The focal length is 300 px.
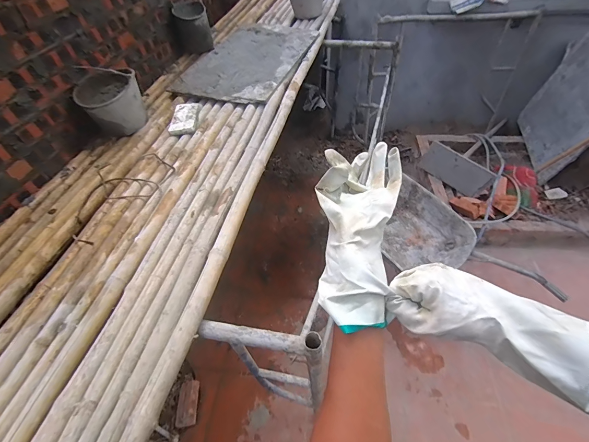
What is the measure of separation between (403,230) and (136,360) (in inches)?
63.67

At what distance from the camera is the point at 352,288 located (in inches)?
13.89

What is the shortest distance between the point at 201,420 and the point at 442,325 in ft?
5.678

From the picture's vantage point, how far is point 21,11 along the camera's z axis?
94.8 centimetres

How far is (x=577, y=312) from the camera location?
76.07 inches

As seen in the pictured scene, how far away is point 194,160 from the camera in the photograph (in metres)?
1.099

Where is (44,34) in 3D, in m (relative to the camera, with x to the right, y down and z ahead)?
(-0.855, -0.637, 1.022)

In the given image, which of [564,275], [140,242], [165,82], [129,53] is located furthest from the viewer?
[564,275]

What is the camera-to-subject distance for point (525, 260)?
213.3 centimetres

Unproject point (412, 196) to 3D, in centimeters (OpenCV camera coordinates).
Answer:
(77.0, -15.8, 194.8)

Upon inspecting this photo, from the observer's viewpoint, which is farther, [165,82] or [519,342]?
[165,82]

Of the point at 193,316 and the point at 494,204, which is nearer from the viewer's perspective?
the point at 193,316

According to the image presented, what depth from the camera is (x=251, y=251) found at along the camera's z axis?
2181 millimetres

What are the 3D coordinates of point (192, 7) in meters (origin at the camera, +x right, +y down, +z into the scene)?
(-0.606, -1.275, 1.785)

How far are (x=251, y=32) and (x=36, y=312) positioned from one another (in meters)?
1.788

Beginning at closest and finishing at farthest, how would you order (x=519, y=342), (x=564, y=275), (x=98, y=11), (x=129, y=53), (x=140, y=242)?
(x=519, y=342)
(x=140, y=242)
(x=98, y=11)
(x=129, y=53)
(x=564, y=275)

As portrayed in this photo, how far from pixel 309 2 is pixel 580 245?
2.509 meters

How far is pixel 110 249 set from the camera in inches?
34.24

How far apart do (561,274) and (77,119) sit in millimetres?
2923

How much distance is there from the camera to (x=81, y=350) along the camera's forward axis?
0.691m

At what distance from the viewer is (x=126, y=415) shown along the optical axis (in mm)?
603

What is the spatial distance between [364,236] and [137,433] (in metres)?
0.584
